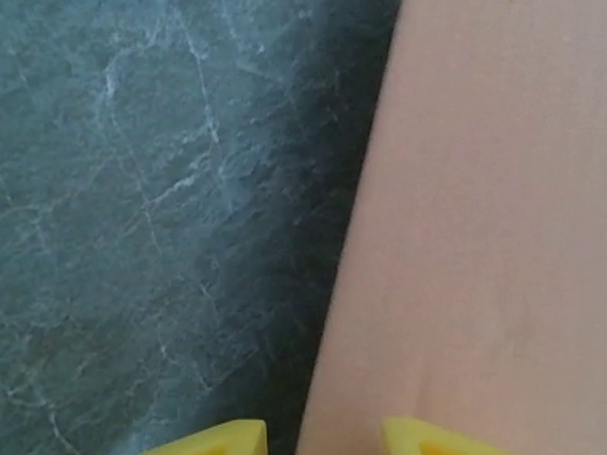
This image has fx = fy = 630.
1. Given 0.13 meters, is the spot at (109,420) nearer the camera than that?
Yep
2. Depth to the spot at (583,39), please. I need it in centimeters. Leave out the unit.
10.4
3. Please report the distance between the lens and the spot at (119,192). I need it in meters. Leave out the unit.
0.096
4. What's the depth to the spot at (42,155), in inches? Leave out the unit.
3.5
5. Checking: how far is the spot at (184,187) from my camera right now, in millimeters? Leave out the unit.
104
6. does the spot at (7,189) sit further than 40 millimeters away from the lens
Yep
